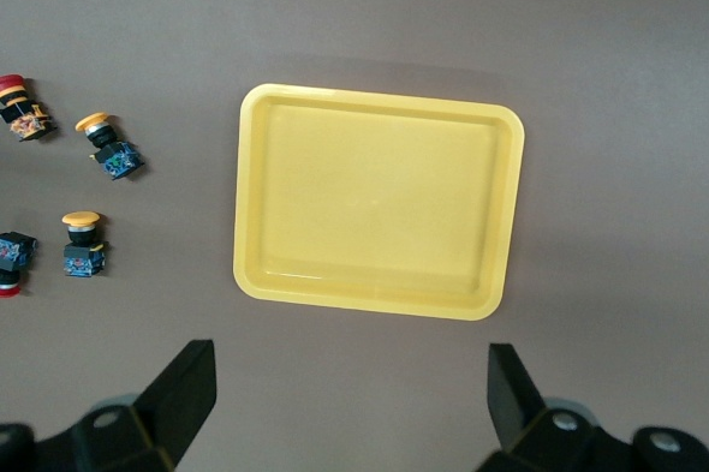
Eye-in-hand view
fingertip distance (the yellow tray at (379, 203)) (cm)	42
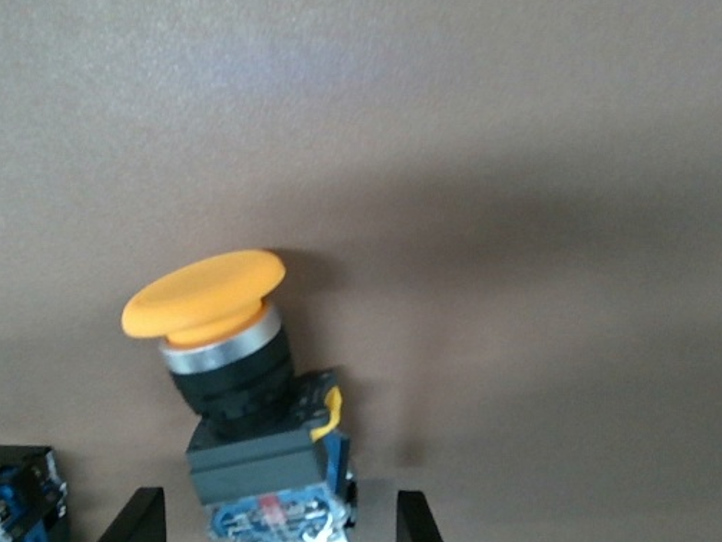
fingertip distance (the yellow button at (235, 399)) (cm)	5
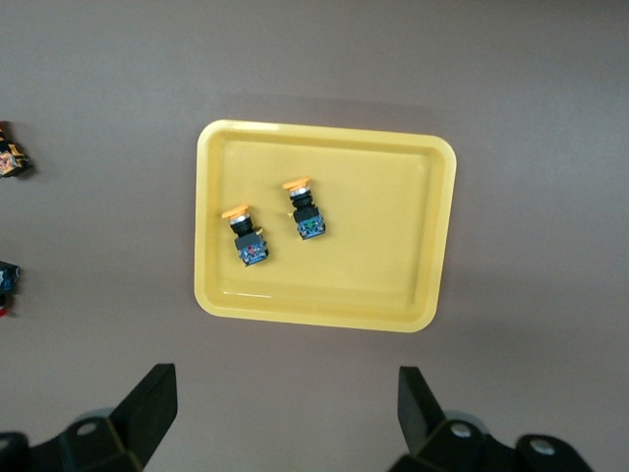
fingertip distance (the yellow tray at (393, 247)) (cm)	39
